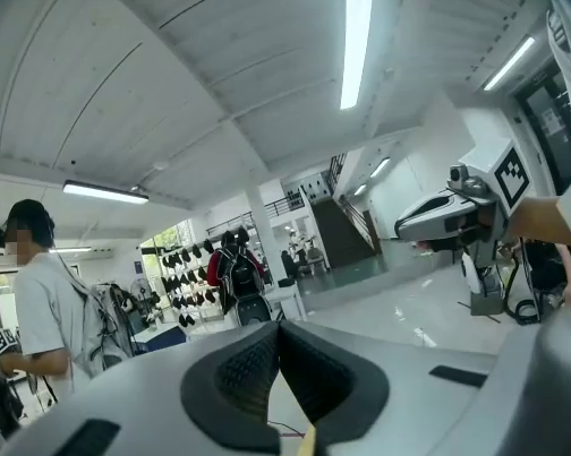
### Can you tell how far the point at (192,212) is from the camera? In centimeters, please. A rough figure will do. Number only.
354

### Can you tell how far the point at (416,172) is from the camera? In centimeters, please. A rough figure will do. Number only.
361

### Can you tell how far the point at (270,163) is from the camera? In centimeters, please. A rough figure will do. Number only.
324

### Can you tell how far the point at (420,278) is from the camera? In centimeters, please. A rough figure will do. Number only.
259

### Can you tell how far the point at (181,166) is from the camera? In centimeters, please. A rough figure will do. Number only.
227

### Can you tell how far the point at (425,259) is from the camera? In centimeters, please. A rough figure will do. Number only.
273

